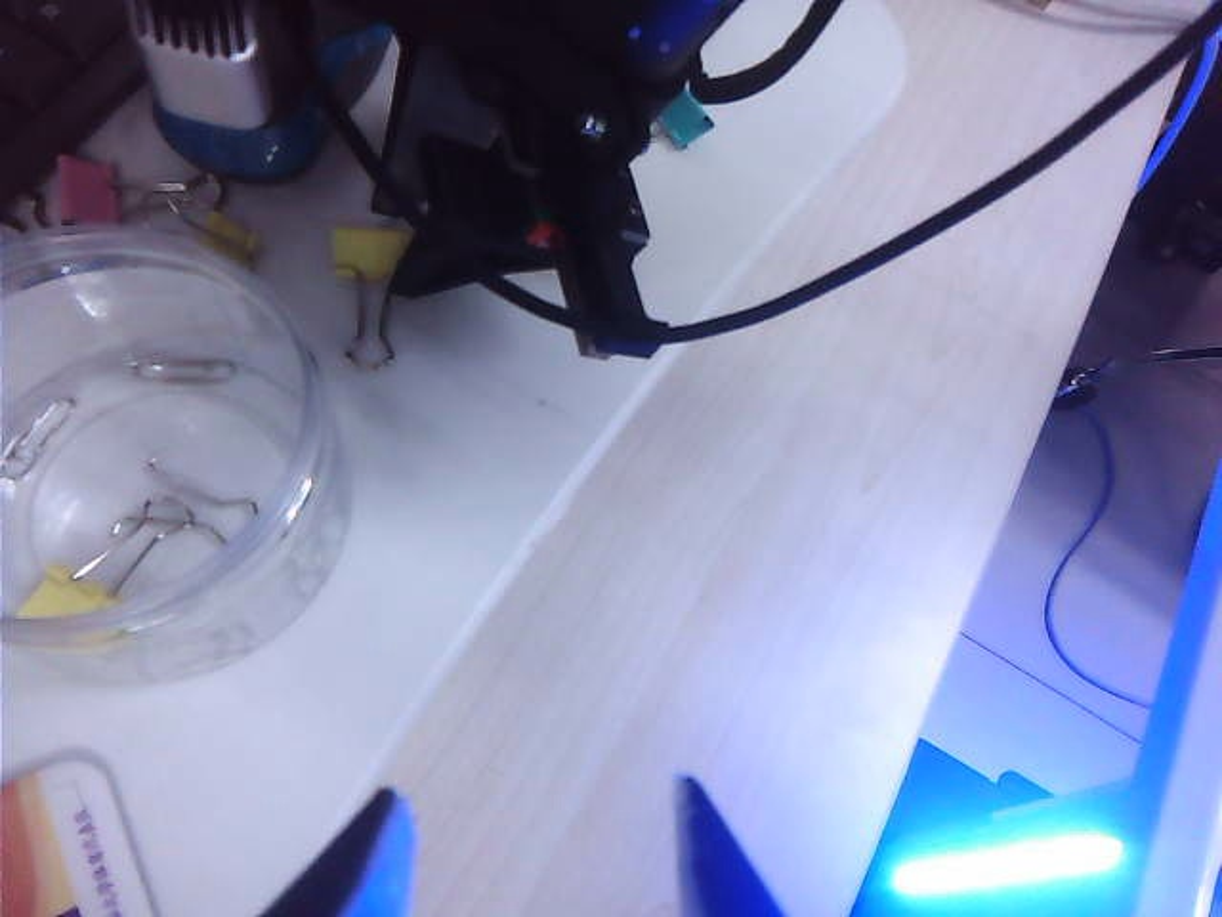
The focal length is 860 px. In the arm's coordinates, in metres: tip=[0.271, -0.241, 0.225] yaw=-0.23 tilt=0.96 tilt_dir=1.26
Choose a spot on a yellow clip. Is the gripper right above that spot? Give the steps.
Yellow clip: pixel (67, 598)
Spot straight below the gripper: (517, 855)
Gap right in the image: about -0.122 m
Gap up in the image: about 0.057 m
Image right, in the arm's axes = (cos(yaw), sin(yaw)) = (cos(-0.23), sin(-0.23)) = (0.974, -0.228)
Image up, in the arm's axes = (-sin(yaw), cos(yaw)) = (0.228, 0.974)
Move = gap right * image right + gap up * image up = -0.122 * (0.974, -0.228) + 0.057 * (0.228, 0.974) = (-0.106, 0.083) m
Goal = tip + move = (0.271, -0.241) + (-0.106, 0.083) = (0.165, -0.158) m
Length of the move = sqrt((-0.106)^2 + 0.083^2) = 0.135 m
Lined up (within 0.02 m)? 0.135 >= 0.02, so no
